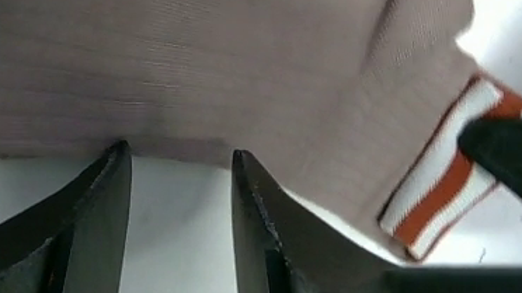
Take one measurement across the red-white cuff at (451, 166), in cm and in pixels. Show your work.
Actual size ≈ 2.9 cm
Endpoints: (426, 150), (489, 191)
Apparent size = sqrt((489 - 426)^2 + (191 - 150)^2) = 75 px
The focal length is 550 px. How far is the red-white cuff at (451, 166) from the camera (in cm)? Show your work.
Distance = focal length * actual size / apparent size = 550 * 2.9 / 75 = 21.3 cm
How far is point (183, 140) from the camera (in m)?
0.16
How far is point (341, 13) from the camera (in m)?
0.17
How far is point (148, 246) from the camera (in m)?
0.17
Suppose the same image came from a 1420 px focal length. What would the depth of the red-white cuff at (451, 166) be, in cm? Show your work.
Distance = focal length * actual size / apparent size = 1420 * 2.9 / 75 = 54.9 cm
